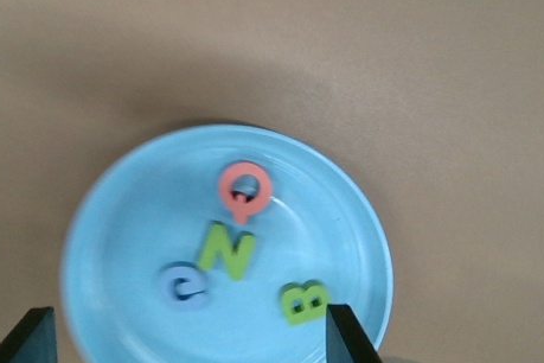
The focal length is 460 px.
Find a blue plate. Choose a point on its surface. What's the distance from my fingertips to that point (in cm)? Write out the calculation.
Where the fingertips would meet: at (190, 313), depth ≈ 16.4 cm
Blue plate: at (200, 346), depth ≈ 29.8 cm
Forward = object depth - fingertip depth = 29.8 - 16.4 = 13.4 cm
Right of the fingertips ≈ -0.2 cm
Down from the fingertips ≈ 7.1 cm
Straight-line distance = sqrt(forward^2 + right^2 + down^2) = sqrt(13.4^2 + (-0.2)^2 + 7.1^2) = 15.2 cm
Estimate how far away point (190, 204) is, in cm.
28.7
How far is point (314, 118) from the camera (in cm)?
28.3
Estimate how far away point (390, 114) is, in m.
0.281
